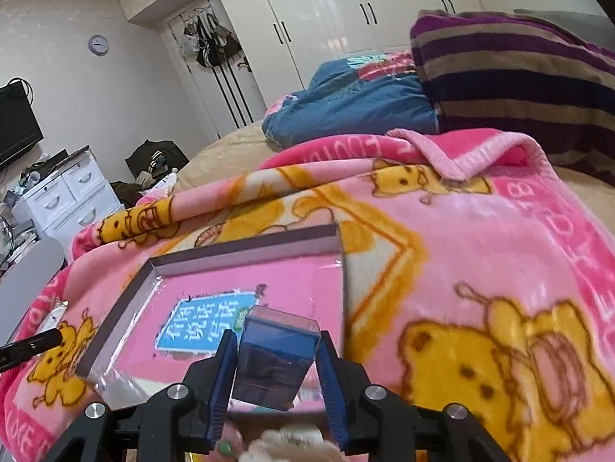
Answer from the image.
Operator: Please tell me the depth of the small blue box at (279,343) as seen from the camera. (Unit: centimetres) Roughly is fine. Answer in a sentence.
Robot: The small blue box at (279,343) has a depth from the camera of 11 cm.
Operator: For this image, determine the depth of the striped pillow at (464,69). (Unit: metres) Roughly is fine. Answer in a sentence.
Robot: The distance between the lens and the striped pillow at (464,69) is 0.33 m.
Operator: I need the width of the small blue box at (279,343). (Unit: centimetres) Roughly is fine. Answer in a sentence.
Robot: The width of the small blue box at (279,343) is 3 cm.
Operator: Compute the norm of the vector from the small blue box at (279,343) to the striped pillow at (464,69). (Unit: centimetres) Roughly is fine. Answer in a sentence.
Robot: The estimated distance from the striped pillow at (464,69) to the small blue box at (279,343) is 58 cm.
